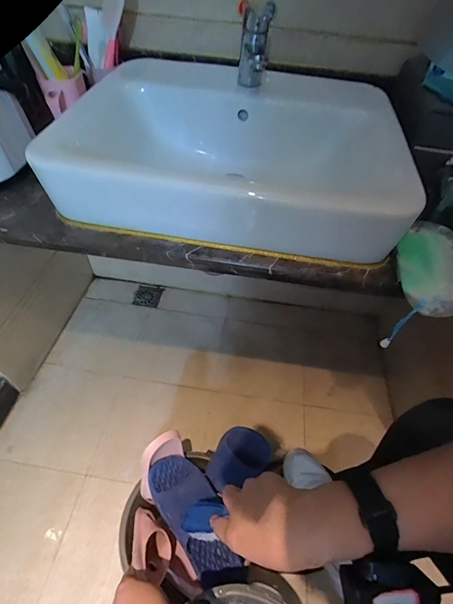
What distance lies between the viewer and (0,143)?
494mm

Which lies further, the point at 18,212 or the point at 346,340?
the point at 346,340

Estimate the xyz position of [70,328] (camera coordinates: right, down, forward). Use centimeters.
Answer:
(-57.1, 9.8, 115.8)

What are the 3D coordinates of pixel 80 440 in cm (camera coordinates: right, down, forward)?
(-41.8, 39.6, 90.6)

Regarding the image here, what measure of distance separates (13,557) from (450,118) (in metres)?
1.26

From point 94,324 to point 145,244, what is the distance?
812mm

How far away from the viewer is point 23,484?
0.82 metres

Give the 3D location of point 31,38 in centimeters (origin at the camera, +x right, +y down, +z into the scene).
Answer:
(-32.8, -44.6, 53.4)

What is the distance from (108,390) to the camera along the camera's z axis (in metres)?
1.00

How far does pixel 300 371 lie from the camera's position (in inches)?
42.70

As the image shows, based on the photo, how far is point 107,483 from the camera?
84.7 centimetres

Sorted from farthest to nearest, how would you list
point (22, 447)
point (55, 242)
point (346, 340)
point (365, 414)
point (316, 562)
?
point (346, 340), point (365, 414), point (22, 447), point (55, 242), point (316, 562)

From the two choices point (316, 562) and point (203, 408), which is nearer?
point (316, 562)

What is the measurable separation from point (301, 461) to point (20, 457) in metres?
0.75

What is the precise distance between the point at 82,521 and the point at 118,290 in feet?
2.52

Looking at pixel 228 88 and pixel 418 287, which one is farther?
pixel 228 88

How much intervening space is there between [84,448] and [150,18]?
1118 mm

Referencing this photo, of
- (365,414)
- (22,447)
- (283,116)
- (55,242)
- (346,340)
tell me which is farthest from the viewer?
(346,340)

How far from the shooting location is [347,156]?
522 mm

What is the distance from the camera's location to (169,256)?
0.47 m

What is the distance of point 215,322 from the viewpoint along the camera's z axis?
1200 millimetres

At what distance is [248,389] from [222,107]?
789 mm

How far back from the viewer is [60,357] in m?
1.07
